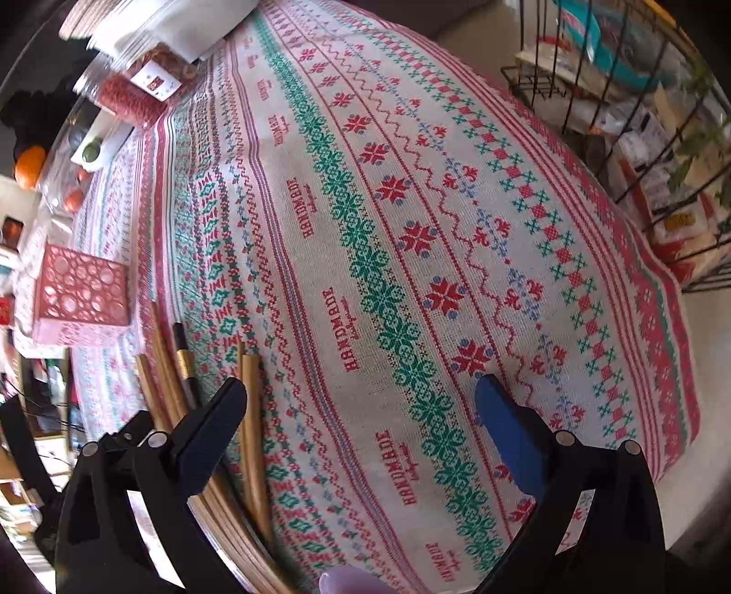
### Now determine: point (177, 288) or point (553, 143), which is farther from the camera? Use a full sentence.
Of the two, point (177, 288) and point (553, 143), the farther is point (177, 288).

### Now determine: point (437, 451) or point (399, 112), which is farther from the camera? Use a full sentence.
Of the two, point (437, 451) and point (399, 112), the farther is point (399, 112).

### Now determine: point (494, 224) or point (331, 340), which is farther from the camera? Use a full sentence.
Of the two, point (494, 224) and point (331, 340), the farther is point (331, 340).

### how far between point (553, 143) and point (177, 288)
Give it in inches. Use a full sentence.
The straight-line distance between point (553, 143) and point (177, 288) is 11.2 inches.

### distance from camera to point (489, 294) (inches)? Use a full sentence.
Along the camera's viewing axis, point (489, 294) is 4.8 inches out.

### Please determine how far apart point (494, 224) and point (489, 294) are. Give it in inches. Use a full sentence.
The distance separating point (494, 224) and point (489, 294) is roughly 1.4 inches.

